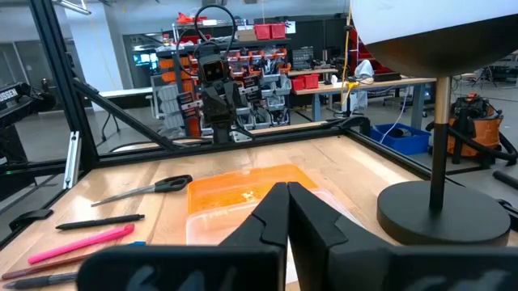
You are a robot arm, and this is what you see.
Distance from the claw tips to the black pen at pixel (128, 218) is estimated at 42.7 centimeters.
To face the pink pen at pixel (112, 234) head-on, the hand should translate 24.1 centimeters to the left and 21.4 centimeters down.
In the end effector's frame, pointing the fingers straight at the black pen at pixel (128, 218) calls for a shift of 23.8 centimeters to the left and 21.8 centimeters down.
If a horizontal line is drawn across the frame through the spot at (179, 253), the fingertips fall above it.
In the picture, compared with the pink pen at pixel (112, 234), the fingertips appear higher.
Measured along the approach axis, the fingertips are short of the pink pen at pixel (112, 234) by 23.3 centimeters.
